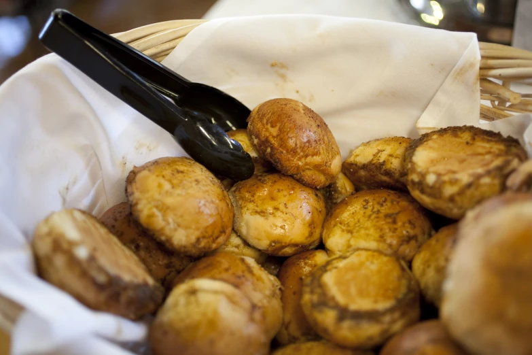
I need the depth offset of the spot at (x=221, y=77) relative to the golden brown bread roll located at (x=93, y=265), please. Use a full sentence. -> The camera's distance to the spot at (x=221, y=77) is greater than its distance to the golden brown bread roll located at (x=93, y=265) by 17.9 centimeters.
Can you tell how far the black plastic tongs located at (x=157, y=93) is from the camera? Use a full sentence. -> Looking through the camera, the black plastic tongs located at (x=157, y=93) are about 42.0 centimeters away.
How much distance separates the camera from the spot at (x=8, y=231)? Use a full sentence. -> In camera coordinates, the spot at (x=8, y=231) has a depth of 34.1 centimeters.
From where the camera is, is the spot at (x=382, y=98) the more distant one compared to the spot at (x=169, y=238)? -> yes
The spot at (x=8, y=231) and the black plastic tongs located at (x=157, y=93): distance? Use a full sentence. -> distance from the spot at (x=8, y=231) to the black plastic tongs located at (x=157, y=93) is roughly 14.1 centimeters
